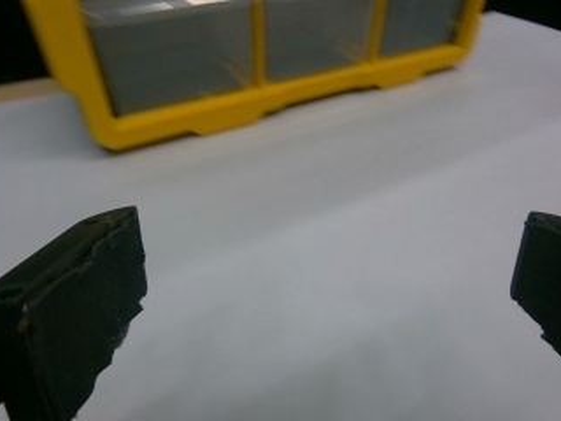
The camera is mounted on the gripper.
Range to point (507, 78)? Measure in cm.
=> Depth: 41.1 centimetres.
For this image, determine the depth of point (106, 334). Measure in cm.
=> Point (106, 334) sits about 7.6 centimetres away.
What is the depth value of point (335, 293)? Measure in cm.
=> Maybe 19.8 centimetres.
i need the depth for point (414, 109)
Measure in cm.
=> Somewhere near 35.2 centimetres.
At what distance from the camera does point (58, 102) appear? Measure in cm.
=> 34.7 centimetres, roughly.
